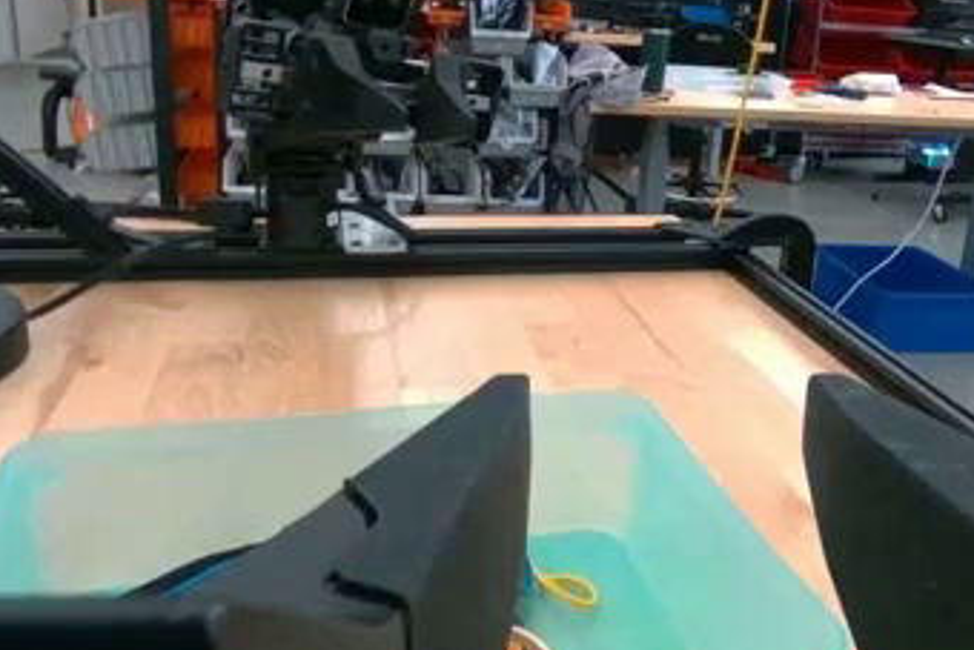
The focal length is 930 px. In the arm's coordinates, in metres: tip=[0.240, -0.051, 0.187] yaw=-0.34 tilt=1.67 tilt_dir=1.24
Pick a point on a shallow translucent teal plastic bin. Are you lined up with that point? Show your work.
Shallow translucent teal plastic bin: at (714, 634)
Spot straight below the gripper: below the image
Error right in the image ≈ 0.052 m
Error up in the image ≈ 0.199 m
Image right, in the arm's axes = (cos(yaw), sin(yaw)) = (cos(-0.34), sin(-0.34)) = (0.943, -0.333)
Image up, in the arm's axes = (-sin(yaw), cos(yaw)) = (0.333, 0.943)
Move = error right × image right + error up × image up = 0.052 × (0.943, -0.333) + 0.199 × (0.333, 0.943) = (0.115, 0.170) m
Goal = tip + move = (0.240, -0.051) + (0.115, 0.170) = (0.355, 0.119) m
Distance to move = √(0.115² + 0.170²) = 0.205 m
Lined up (within 0.02 m)? 0.205 ≥ 0.02, so no
